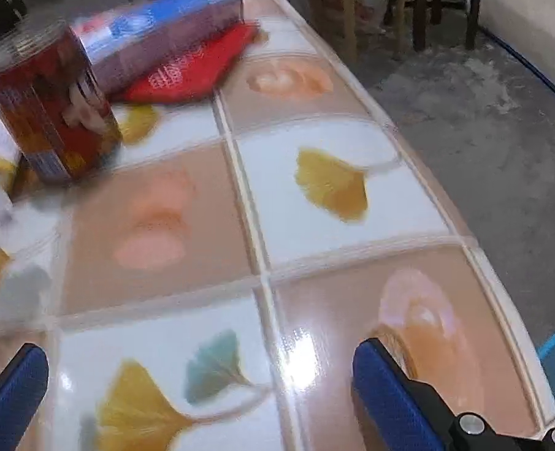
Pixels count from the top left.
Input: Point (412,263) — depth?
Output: 15.4 cm
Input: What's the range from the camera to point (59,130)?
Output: 18.0 cm
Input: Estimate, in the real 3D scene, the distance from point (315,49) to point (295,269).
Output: 22.1 cm
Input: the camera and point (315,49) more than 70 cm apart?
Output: nope
